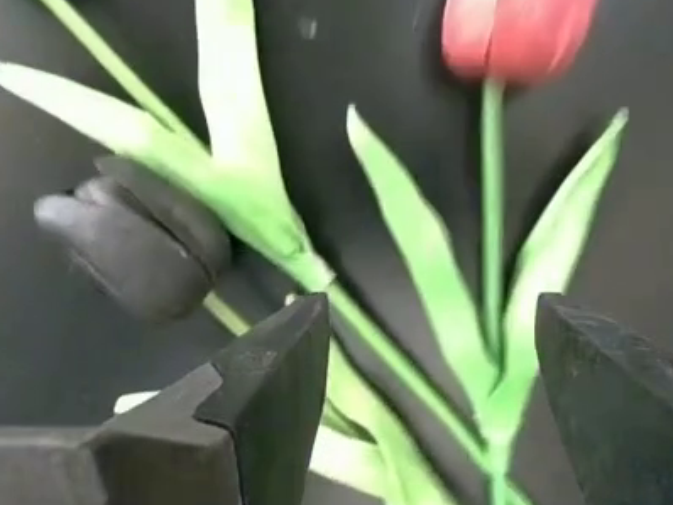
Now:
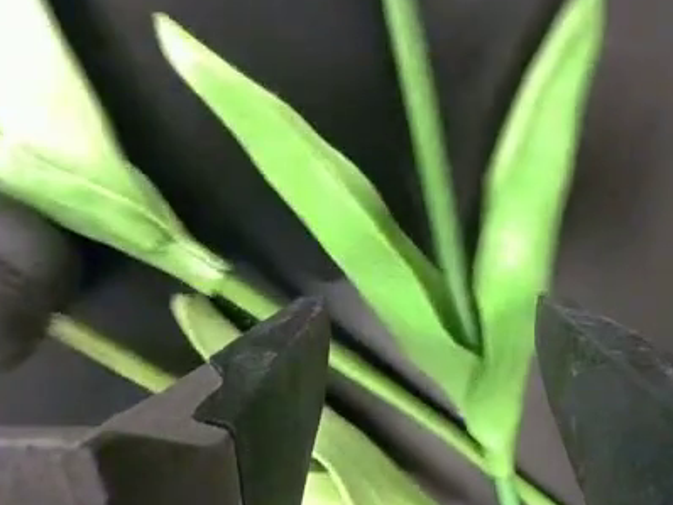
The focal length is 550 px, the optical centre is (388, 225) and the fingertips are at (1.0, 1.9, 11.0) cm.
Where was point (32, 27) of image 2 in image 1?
[255, 97]
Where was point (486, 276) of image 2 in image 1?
[515, 310]
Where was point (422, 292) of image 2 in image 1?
[472, 316]
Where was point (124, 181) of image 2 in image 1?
[283, 204]
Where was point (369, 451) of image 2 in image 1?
[403, 434]
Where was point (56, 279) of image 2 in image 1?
[221, 265]
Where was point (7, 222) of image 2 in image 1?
[201, 219]
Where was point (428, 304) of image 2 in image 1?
[474, 326]
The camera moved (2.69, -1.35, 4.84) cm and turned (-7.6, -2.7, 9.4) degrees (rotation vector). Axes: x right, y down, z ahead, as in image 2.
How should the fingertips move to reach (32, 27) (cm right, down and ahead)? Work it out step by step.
In image 1: (255, 97)
Lens distortion: small
With the camera's turn undone = (255, 97) rotated by (7.6, 2.7, -9.4) degrees = (252, 42)
Shift in x = 252 − 32 = 220 px
Pixels from centre = 252 − 388 = -136 px
Depth = (focal length × move right − pixels from centre × move ahead) ÷ shift = (550 × 2.69 − (-136) × 4.84) ÷ 220 = (1479.5 − (-658.24)) ÷ 220 = 2137.74 ÷ 220 = 9.7 cm
Right of the camera = (x − centre x) × depth ÷ focal length = (32 − 388) × 9.7 ÷ 550 = -6.3 cm
Down from the camera = (y − centre y) × depth ÷ focal length = (27 − 225) × 9.7 ÷ 550 = -3.5 cm
From the fingertips = (right, down, depth) − fingertips = (-6.3, -3.5, 9.7) − (1.0, 1.9, 11.0) = (-7.3, -5.4, -1.3) cm
Would the fingertips close on that exact spot? no
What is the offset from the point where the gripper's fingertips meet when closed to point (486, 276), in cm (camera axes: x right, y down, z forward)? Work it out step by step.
In image 1: (515, 310)
Lens distortion: small
With the camera's turn undone = (515, 310) rotated by (7.6, 2.7, -9.4) degrees = (548, 213)
Shift in y = 213 − 276 = -63 px
Pixels from centre = 213 − 225 = -12 px
Depth = (focal length × move down − pixels from centre × move ahead) ÷ shift = (550 × (-1.35) − (-12) × 4.84) ÷ (-63) = (-742.5 − (-58.08)) ÷ (-63) = -684.42 ÷ (-63) = 10.9 cm
Right of the camera = (x − centre x) × depth ÷ focal length = (486 − 388) × 10.9 ÷ 550 = 1.9 cm
Down from the camera = (y − centre y) × depth ÷ focal length = (276 − 225) × 10.9 ÷ 550 = 1.0 cm
From the fingertips = (right, down, depth) − fingertips = (1.9, 1.0, 10.9) − (1.0, 1.9, 11.0) = (0.9, -0.9, -0.1) cm
Would the fingertips close on that exact spot? yes
